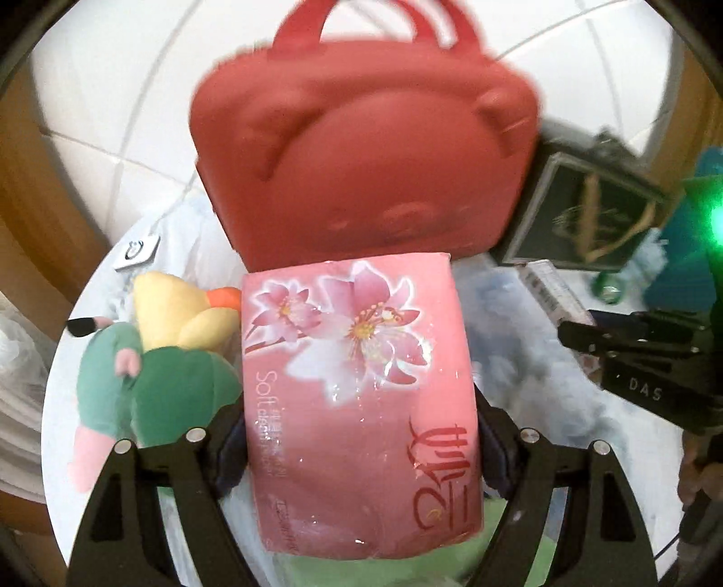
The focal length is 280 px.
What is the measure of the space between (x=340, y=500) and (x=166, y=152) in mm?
553

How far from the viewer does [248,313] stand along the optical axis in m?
0.09

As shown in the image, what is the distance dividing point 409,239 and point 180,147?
430 mm

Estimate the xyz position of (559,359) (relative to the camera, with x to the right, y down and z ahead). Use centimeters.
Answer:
(22.3, 6.2, 24.7)

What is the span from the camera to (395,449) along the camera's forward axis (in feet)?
0.25

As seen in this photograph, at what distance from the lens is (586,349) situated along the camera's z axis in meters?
0.12

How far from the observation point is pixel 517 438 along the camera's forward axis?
0.07 m

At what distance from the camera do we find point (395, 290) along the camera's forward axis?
3.71 inches

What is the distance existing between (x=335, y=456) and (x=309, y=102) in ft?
0.61

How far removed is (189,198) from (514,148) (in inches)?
20.35

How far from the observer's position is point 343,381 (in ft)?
0.28

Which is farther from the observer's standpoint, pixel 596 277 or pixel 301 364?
pixel 596 277

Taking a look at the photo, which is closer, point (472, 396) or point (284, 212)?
point (472, 396)

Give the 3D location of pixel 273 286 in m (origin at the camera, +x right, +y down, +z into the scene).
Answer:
(-0.031, -0.007, 0.097)

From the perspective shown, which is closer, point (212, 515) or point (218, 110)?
point (212, 515)

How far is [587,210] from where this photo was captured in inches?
8.91

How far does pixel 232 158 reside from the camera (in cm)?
16.1

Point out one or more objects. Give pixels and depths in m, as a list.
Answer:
- pink tissue pack [357, 384]: 0.085 m
- white tag [138, 249]: 0.344 m
- red bear-shaped bag [362, 167]: 0.180 m
- plush toy [163, 357]: 0.155 m
